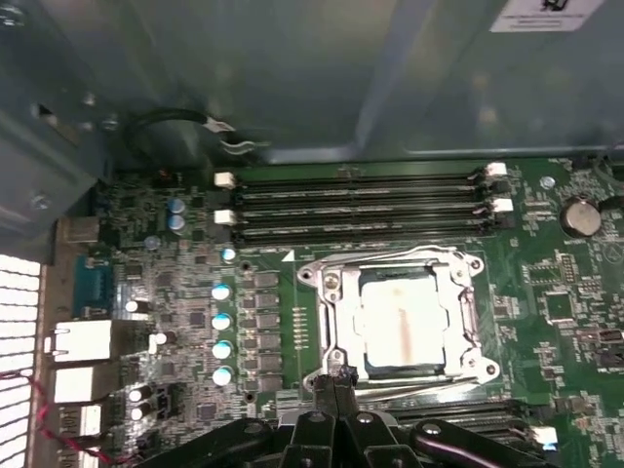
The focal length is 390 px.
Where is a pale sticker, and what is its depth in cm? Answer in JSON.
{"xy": [523, 15], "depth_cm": 12.2}
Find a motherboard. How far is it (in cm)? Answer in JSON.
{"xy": [462, 282], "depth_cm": 20.7}
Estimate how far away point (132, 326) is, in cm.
19.7
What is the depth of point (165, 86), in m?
0.149
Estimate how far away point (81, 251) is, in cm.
19.4
